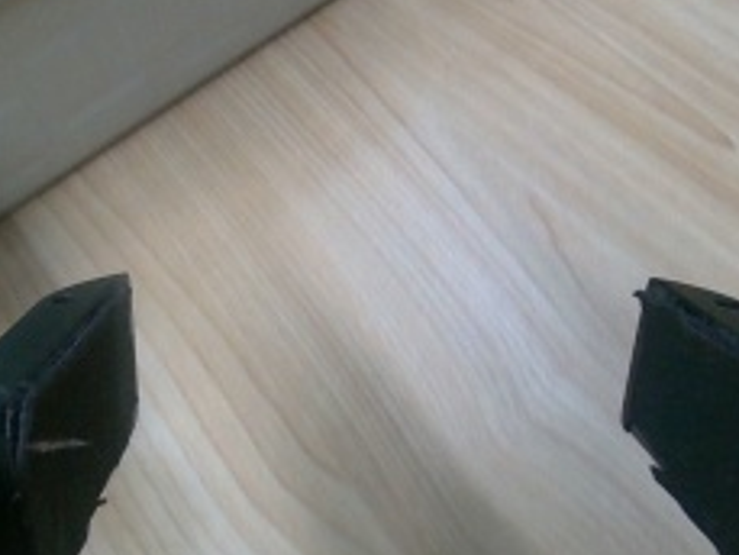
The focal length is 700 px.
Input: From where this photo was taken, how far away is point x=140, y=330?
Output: Point x=140, y=330 sits about 202 millimeters away.
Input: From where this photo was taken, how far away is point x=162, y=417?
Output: Point x=162, y=417 sits about 189 millimeters away.
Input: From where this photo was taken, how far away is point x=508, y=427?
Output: Point x=508, y=427 sits about 183 millimeters away.
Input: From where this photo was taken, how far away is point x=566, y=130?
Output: Point x=566, y=130 sits about 227 millimeters away.
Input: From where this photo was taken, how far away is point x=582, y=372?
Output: Point x=582, y=372 sits about 189 millimeters away.
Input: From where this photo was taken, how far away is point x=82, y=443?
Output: Point x=82, y=443 sits about 77 millimeters away.
